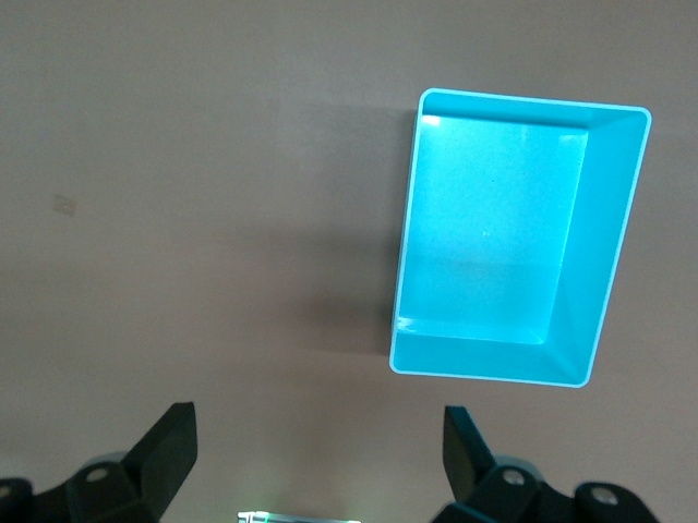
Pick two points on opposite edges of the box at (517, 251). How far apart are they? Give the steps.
Real span ~ 31.8 cm
Edges: (504, 380), (534, 99)
Apparent span = sqrt((534 - 504)**2 + (380 - 99)**2) = 283 px
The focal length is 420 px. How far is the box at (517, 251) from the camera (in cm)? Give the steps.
Depth = focal length * real span / apparent span = 420 * 31.8 / 283 = 47.2 cm
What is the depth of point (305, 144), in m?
0.536
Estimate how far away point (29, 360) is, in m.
0.615
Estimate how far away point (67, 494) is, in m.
0.101
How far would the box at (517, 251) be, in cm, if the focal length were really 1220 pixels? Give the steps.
Depth = focal length * real span / apparent span = 1220 * 31.8 / 283 = 137.1 cm
